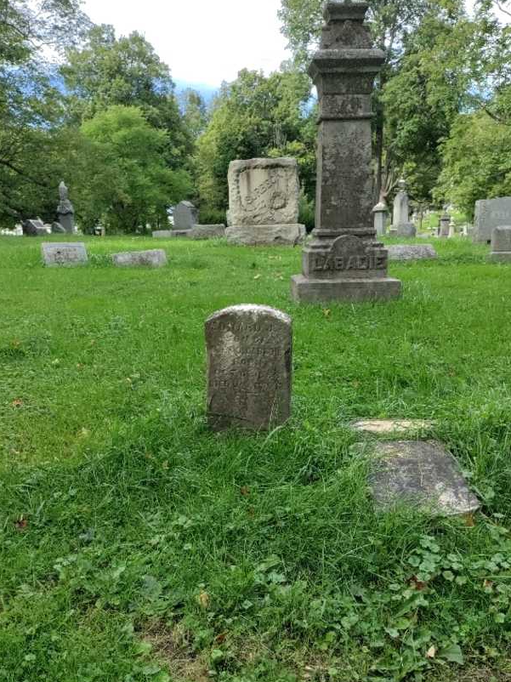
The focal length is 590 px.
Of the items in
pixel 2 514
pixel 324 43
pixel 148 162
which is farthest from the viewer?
pixel 148 162

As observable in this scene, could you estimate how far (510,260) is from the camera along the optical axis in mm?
11949

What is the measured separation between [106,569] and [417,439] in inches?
75.8

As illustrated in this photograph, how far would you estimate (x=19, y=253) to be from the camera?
42.4 feet

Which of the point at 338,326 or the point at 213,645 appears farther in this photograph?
the point at 338,326

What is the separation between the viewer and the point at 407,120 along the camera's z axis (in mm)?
29837

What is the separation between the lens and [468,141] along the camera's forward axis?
893 inches

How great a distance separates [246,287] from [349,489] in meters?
6.34

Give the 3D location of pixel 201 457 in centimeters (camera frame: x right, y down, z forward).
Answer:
(-32, 68, 342)

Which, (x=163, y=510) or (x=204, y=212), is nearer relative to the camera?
(x=163, y=510)

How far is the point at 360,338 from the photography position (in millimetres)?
5843

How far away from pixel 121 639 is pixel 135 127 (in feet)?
101

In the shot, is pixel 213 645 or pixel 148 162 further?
pixel 148 162

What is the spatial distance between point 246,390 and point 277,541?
113 centimetres

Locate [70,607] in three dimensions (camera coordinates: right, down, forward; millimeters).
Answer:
(-772, 1115, 2396)

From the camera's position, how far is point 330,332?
6.09m

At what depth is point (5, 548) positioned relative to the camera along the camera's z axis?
2759 millimetres

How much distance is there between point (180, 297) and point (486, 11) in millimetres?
7617

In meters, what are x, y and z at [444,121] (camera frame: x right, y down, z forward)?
(9.24, -10.69, 29.79)

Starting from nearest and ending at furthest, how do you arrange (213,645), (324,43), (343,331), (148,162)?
(213,645) < (343,331) < (324,43) < (148,162)

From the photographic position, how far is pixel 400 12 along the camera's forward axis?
3107 centimetres

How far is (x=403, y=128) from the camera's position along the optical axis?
2984cm

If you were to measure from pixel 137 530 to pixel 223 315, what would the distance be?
4.55 ft
